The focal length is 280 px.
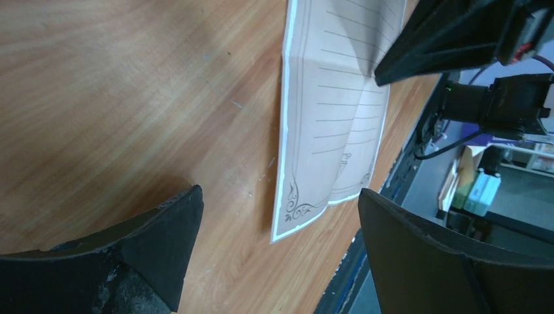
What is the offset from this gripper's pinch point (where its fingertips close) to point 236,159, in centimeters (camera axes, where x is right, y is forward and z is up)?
(-2.6, 2.0, 1.7)

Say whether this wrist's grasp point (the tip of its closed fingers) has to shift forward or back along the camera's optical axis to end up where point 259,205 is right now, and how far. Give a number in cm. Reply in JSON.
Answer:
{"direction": "forward", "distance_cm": 4.8}

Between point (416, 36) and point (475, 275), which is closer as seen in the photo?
point (475, 275)

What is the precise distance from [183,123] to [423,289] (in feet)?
0.387

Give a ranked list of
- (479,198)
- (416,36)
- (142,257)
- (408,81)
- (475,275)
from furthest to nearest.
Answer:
(479,198)
(408,81)
(416,36)
(142,257)
(475,275)

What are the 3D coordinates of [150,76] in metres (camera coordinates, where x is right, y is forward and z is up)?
(-0.056, 0.119, 0.035)

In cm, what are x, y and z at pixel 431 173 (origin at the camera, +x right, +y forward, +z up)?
(32.9, 61.9, -2.9)

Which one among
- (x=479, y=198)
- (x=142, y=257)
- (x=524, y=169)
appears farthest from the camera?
(x=524, y=169)

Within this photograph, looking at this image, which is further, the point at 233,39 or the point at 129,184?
the point at 233,39

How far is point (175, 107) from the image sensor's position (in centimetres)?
13.1

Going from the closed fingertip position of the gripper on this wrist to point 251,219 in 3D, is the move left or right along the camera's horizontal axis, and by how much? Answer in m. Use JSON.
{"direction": "left", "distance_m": 0.019}

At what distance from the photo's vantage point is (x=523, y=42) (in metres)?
0.174

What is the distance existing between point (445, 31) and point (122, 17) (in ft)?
0.600

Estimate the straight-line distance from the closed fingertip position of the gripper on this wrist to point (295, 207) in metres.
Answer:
0.068

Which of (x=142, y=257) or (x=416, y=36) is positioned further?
(x=416, y=36)

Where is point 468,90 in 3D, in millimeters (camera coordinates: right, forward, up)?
(301, 451, 111)

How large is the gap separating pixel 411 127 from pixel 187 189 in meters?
0.378

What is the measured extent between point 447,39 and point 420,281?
0.564ft

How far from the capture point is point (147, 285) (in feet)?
0.294

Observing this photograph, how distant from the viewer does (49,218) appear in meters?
0.105

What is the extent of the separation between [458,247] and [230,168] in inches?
4.79

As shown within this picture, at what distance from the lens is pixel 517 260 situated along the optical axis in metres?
0.062

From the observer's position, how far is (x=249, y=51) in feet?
0.506

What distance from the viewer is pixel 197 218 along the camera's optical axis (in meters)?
0.143

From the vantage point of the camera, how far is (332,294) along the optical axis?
35.5 cm

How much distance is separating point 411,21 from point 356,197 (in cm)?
18.7

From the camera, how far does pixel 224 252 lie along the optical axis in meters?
0.183
